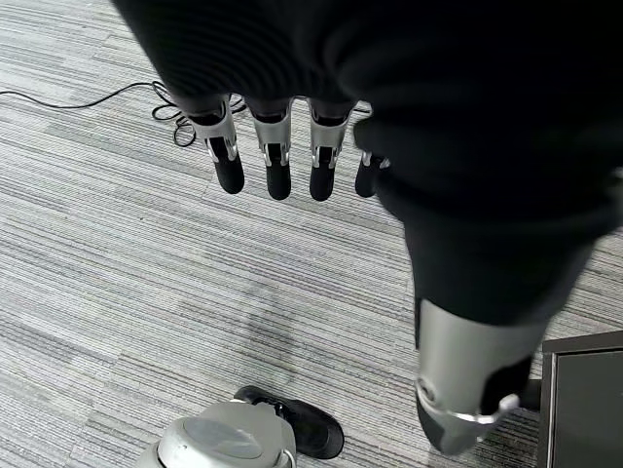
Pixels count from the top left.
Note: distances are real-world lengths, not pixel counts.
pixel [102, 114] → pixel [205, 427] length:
81.6 cm.
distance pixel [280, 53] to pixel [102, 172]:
80.0 cm.
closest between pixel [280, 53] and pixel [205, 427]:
Pixel [280, 53].
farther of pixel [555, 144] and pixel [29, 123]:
Pixel [29, 123].
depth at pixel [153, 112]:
73.6 cm.
